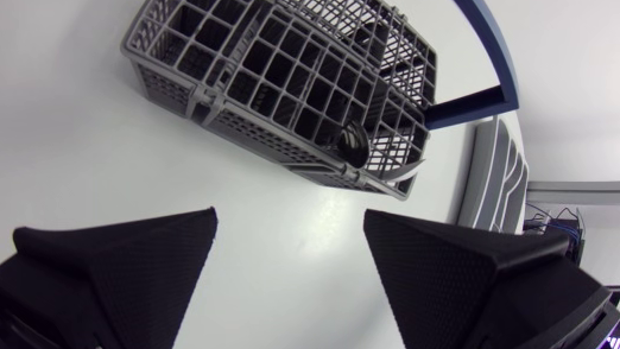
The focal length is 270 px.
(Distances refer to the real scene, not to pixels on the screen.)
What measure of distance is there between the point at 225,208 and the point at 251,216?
0.028 metres

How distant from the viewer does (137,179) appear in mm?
207

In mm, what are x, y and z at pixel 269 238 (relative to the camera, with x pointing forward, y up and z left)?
(272, -66, 42)

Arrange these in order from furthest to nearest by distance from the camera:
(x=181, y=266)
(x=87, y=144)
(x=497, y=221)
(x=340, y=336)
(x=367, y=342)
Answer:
(x=497, y=221) → (x=367, y=342) → (x=340, y=336) → (x=87, y=144) → (x=181, y=266)

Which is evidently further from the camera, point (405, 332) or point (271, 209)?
point (271, 209)

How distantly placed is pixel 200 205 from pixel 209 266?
0.062 m

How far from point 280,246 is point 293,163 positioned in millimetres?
101

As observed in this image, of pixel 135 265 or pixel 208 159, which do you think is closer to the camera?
pixel 135 265

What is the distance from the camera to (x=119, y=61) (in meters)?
0.190

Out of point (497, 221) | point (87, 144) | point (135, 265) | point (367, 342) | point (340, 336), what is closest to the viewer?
point (135, 265)

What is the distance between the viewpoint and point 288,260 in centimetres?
28.3

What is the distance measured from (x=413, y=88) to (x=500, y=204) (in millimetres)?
531

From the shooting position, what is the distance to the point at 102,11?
0.565 feet

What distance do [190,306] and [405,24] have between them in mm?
337

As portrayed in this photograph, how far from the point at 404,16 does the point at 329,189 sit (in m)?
0.198

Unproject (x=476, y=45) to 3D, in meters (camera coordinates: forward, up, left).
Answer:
(0.509, 0.298, -0.415)

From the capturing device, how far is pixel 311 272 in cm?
29.8

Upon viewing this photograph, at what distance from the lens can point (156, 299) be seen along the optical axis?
0.063 meters

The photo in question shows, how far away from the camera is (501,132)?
0.466 m

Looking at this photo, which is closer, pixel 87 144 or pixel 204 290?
pixel 87 144

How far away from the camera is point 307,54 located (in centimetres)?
16.4

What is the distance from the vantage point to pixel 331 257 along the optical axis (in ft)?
1.018

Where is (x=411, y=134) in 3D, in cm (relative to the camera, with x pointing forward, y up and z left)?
(19.6, 2.9, -7.9)
